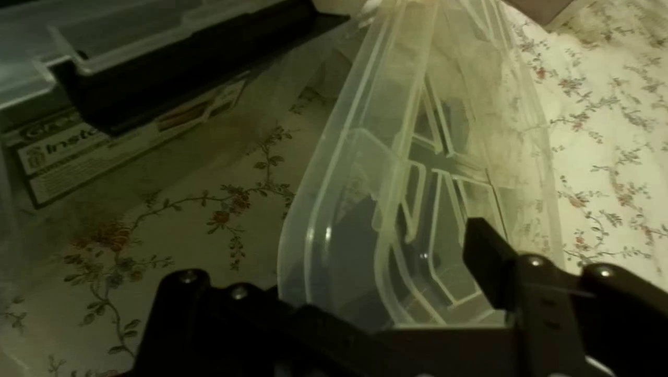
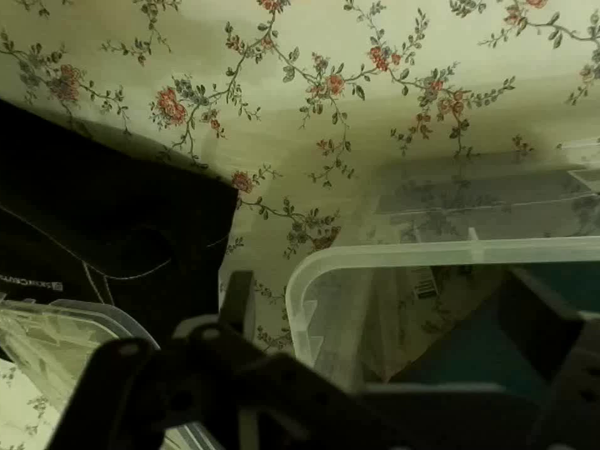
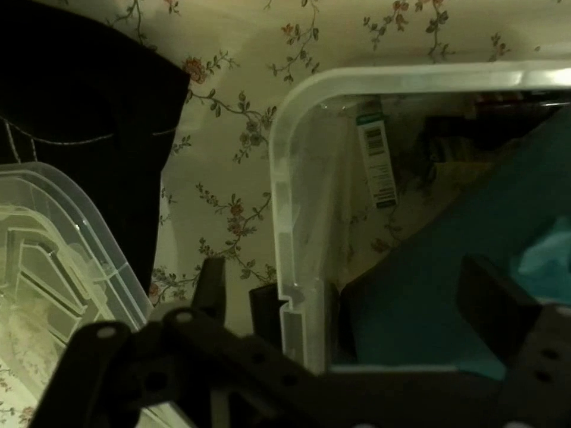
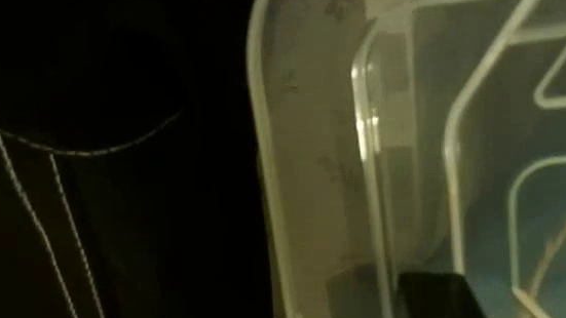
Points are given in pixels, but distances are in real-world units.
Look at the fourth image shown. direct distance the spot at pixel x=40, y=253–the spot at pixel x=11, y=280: 1.6 inches
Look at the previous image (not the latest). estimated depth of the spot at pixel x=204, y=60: 17.1 inches
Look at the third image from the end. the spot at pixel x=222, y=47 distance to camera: 18.2 inches
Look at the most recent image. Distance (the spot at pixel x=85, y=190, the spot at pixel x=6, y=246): 3.6 inches
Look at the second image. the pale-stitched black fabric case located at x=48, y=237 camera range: 17.0 inches
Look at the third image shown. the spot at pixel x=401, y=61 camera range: 16.8 inches
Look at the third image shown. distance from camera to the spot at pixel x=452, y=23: 16.1 inches
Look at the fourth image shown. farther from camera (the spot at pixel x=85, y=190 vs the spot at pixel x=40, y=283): the spot at pixel x=40, y=283
